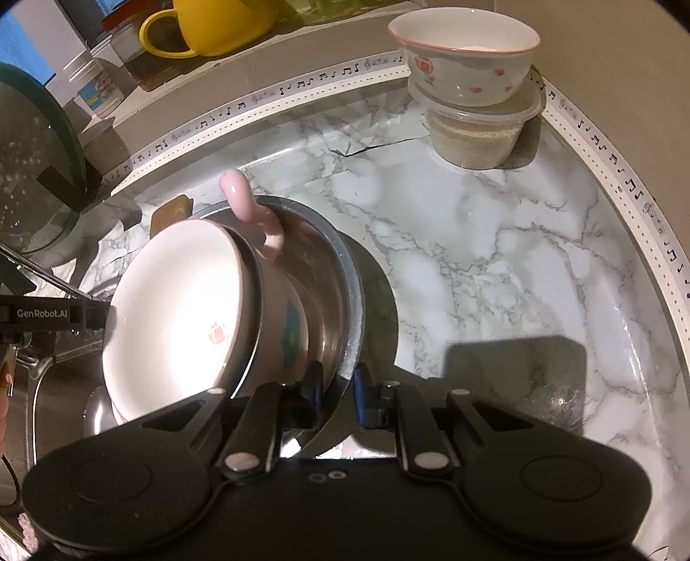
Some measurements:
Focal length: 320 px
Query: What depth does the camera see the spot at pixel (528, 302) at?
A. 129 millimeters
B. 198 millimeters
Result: B
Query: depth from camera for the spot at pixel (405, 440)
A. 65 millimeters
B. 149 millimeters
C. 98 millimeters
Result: A
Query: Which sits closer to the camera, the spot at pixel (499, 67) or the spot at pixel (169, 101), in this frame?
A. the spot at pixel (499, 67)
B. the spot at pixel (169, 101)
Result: A
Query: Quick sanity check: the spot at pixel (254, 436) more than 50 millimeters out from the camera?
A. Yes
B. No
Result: A
